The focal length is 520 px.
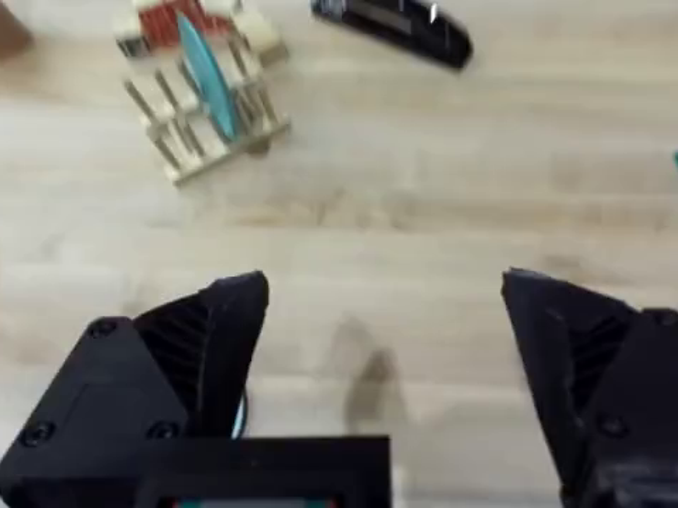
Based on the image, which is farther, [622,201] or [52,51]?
[52,51]

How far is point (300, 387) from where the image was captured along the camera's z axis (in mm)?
435

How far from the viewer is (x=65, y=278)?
494mm

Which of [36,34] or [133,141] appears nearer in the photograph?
[133,141]

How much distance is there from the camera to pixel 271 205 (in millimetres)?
497

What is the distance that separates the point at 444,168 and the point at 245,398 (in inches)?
10.82

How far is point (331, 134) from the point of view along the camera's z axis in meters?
0.518

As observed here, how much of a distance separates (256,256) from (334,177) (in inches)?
4.16

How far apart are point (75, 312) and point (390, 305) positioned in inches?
11.02

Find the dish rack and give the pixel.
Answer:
(202, 110)

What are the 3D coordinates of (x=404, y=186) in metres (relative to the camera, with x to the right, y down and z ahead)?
(0.063, -0.064, 0.488)

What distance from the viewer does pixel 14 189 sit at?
0.534 metres

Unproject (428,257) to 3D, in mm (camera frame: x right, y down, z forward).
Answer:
(81, 3, 460)

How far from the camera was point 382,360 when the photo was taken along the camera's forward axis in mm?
434

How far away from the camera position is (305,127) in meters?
0.524

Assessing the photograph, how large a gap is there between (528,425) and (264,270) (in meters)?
0.260

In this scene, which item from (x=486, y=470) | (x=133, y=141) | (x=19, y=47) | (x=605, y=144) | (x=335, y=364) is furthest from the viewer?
(x=19, y=47)

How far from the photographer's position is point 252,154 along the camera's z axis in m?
0.519
